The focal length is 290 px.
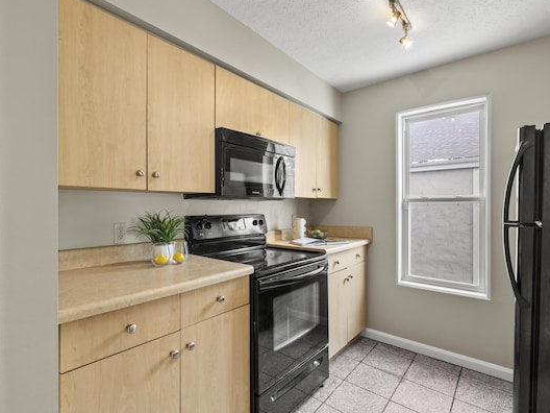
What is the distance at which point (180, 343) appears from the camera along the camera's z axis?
1.25m

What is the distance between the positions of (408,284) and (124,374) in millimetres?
2504

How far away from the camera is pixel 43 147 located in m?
0.79

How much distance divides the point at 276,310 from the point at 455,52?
2402 millimetres

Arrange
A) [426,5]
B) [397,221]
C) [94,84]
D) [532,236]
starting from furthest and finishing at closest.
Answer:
[397,221] → [426,5] → [532,236] → [94,84]

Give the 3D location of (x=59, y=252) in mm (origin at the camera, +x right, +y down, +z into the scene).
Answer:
(-1072, 231, 1375)

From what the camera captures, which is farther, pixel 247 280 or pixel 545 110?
pixel 545 110

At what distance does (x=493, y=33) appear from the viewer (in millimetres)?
2202

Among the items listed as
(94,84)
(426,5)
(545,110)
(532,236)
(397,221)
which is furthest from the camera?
(397,221)

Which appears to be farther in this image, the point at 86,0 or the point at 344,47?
the point at 344,47

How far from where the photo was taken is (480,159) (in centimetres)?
252

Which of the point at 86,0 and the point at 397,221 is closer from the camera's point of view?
the point at 86,0

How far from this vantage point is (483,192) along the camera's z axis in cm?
251

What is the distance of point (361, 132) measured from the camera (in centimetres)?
309

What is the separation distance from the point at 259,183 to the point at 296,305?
0.87 m

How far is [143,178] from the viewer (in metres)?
1.46

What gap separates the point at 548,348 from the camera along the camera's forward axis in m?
1.49

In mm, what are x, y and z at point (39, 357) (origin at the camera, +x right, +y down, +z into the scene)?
(-685, 437, 793)

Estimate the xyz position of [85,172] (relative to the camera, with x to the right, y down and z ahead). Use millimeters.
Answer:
(-844, -150, 1245)

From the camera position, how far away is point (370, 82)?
298cm

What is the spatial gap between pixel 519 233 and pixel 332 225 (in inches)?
69.9

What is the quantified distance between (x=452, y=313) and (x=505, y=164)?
1266 mm

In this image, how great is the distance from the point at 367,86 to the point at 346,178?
940 mm
